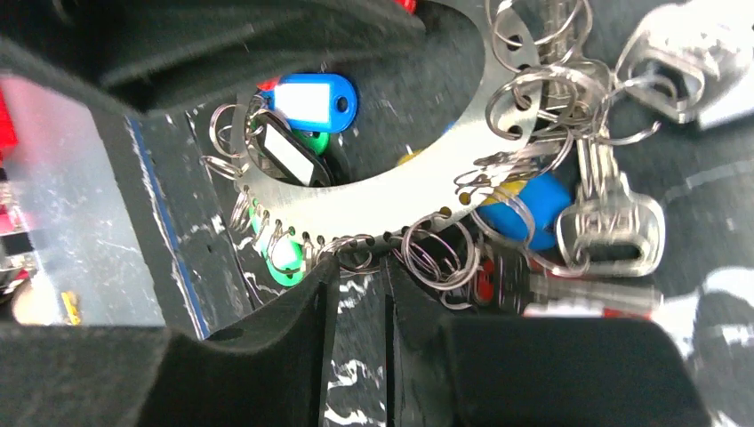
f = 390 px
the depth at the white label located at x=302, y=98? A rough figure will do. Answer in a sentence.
The white label located at x=302, y=98 is at a depth of 15 cm.
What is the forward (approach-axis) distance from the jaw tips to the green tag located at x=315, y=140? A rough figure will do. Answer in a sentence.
In the gripper's forward direction, the gap from the tips to the green tag located at x=315, y=140 measures 4 cm.
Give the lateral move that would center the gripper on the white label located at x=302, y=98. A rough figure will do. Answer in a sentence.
The off-center distance of the white label located at x=302, y=98 from the gripper centerline is 2 cm left.
